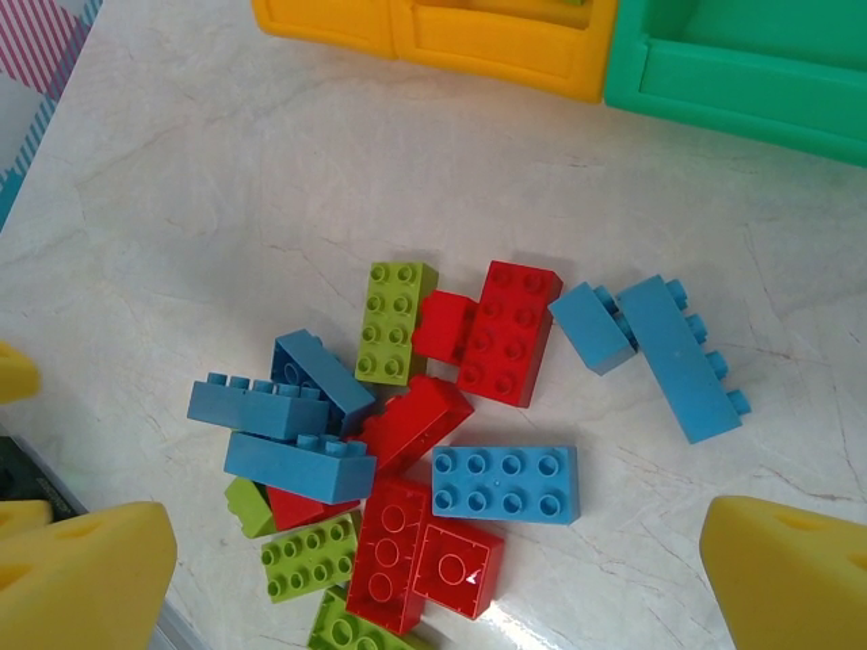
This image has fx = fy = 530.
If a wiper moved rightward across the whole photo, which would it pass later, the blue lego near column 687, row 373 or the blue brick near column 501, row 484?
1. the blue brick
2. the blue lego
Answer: 2.
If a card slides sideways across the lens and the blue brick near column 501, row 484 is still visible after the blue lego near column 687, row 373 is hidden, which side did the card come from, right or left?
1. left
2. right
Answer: 2.
